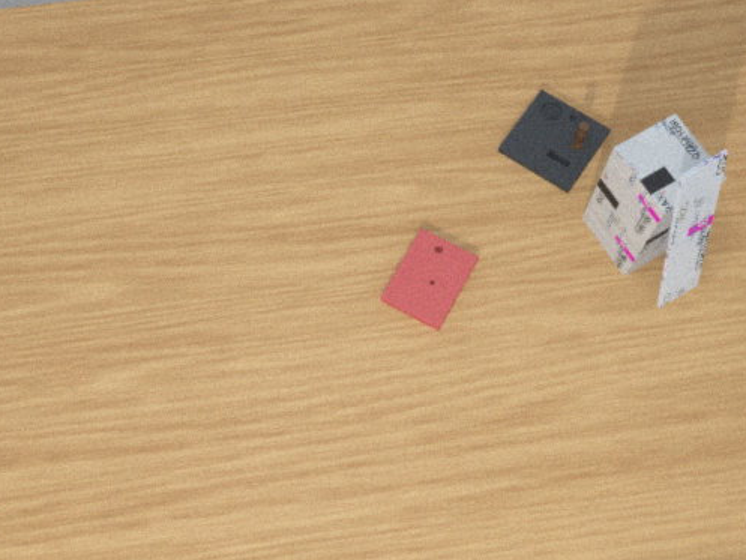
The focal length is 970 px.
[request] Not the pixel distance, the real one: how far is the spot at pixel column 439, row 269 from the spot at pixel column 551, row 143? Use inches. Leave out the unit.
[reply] 7.2
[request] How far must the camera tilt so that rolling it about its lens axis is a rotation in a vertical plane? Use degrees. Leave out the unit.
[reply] 70
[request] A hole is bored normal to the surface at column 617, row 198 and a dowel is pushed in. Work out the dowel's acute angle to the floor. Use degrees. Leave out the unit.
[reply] 0
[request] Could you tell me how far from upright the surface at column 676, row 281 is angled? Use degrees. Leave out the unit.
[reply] 15
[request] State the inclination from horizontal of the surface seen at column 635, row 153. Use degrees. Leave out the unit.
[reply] 0
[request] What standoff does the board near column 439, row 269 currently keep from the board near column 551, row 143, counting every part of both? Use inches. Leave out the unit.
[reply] 4.5
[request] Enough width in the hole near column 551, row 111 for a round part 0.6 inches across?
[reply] Yes.
